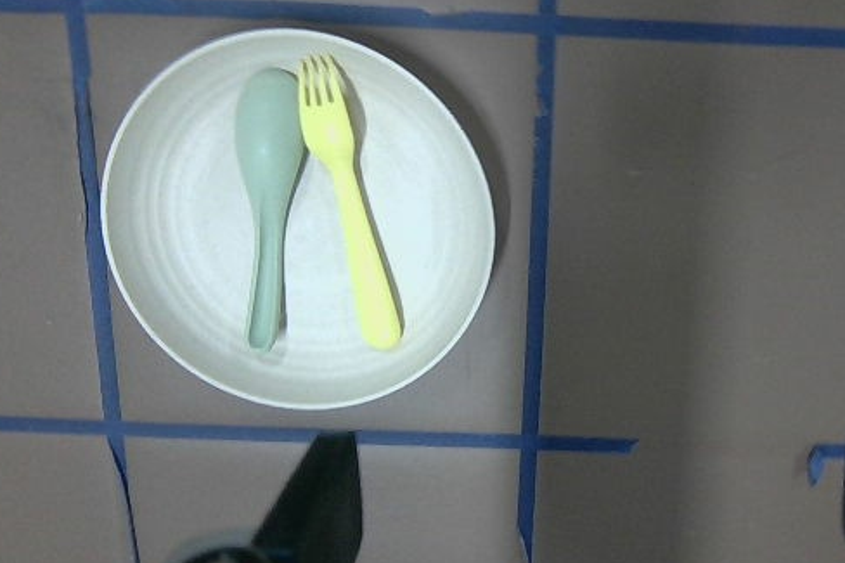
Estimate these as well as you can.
In the gripper's forward direction, the gap from the tips to the fork at <326, 120> measures 26.2 cm.
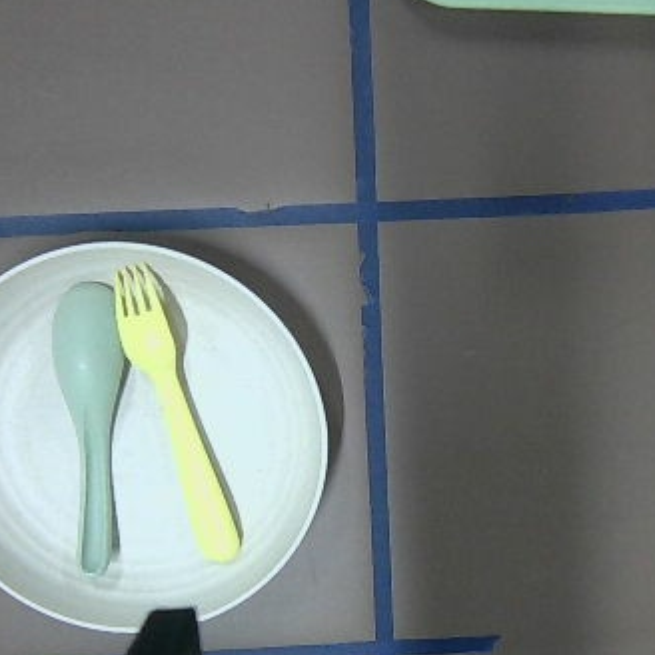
In the gripper's forward direction, the gap from the tips to the fork at <144, 330> measures 30.5 cm.
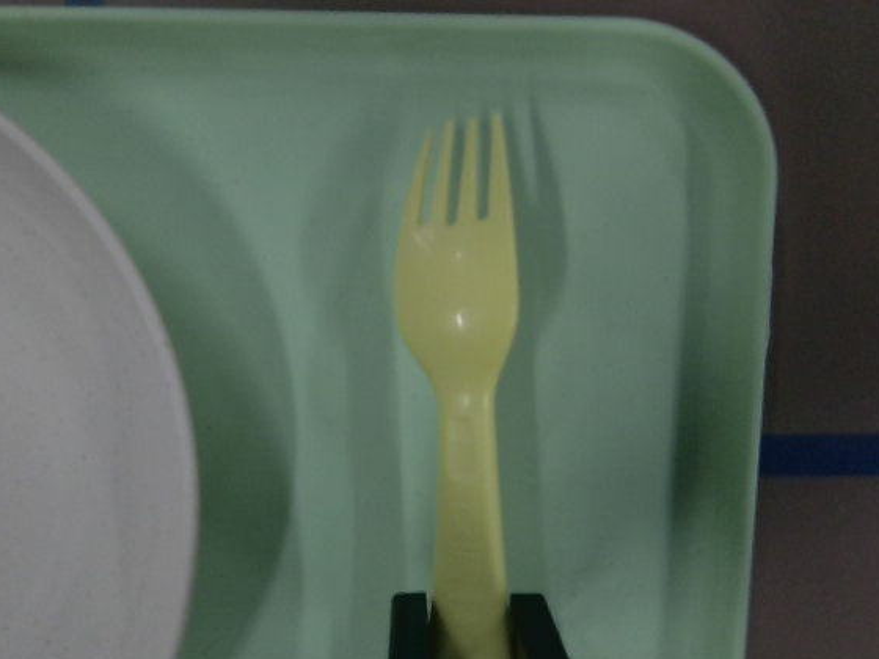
In the gripper's forward direction, the gap from the tips to the plate at <54, 458> measures 1.5 cm.
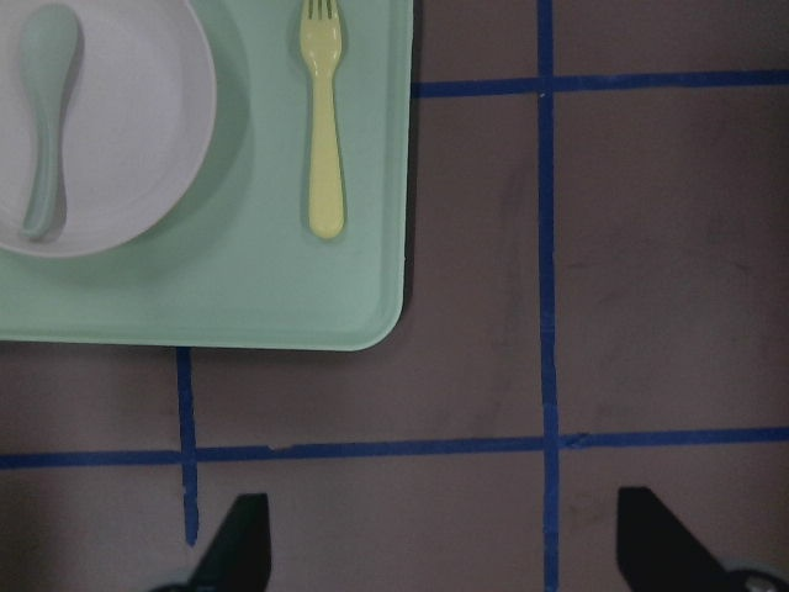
In the gripper's forward direction, the gap from the tips to the fork at <322, 31> measures 22.4 cm.
